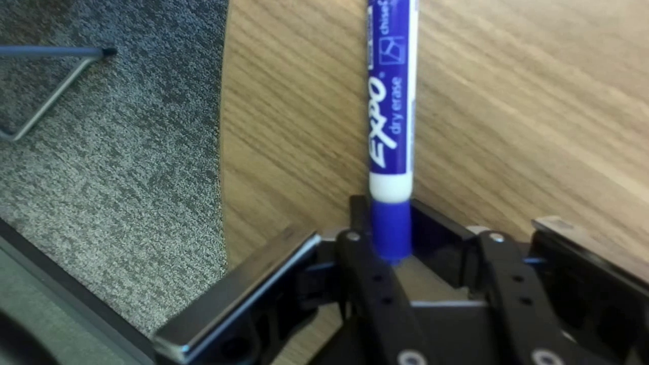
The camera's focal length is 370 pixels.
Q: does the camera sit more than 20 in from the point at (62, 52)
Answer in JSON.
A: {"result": true}
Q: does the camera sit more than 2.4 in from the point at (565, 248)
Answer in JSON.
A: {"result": true}
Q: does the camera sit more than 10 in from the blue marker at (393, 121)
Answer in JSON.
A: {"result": false}
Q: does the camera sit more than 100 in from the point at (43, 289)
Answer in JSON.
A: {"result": false}
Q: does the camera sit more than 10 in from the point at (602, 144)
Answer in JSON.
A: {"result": false}
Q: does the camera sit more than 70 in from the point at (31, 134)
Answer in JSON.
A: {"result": false}
